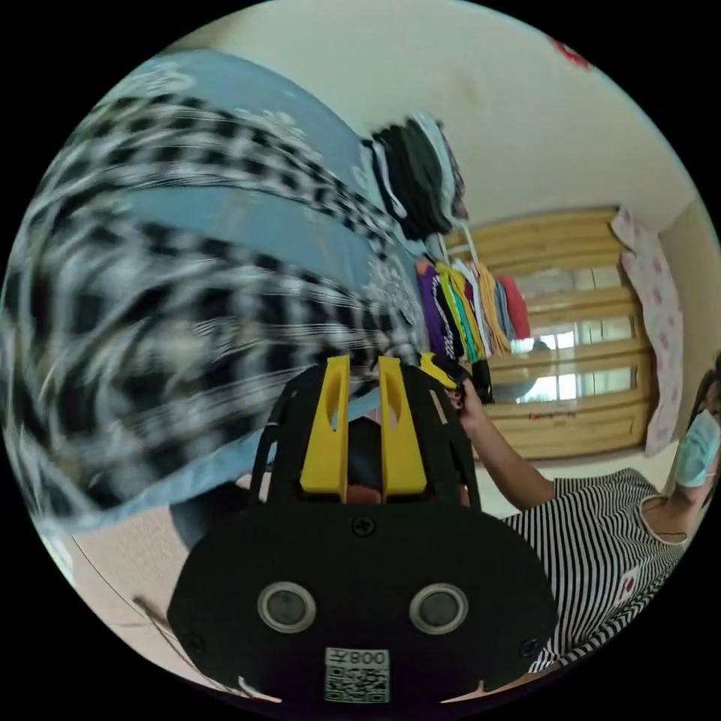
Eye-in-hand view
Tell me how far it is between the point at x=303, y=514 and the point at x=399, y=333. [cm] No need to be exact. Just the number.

58

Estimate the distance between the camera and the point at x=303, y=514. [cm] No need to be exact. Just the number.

5

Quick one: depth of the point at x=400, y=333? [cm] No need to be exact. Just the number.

61

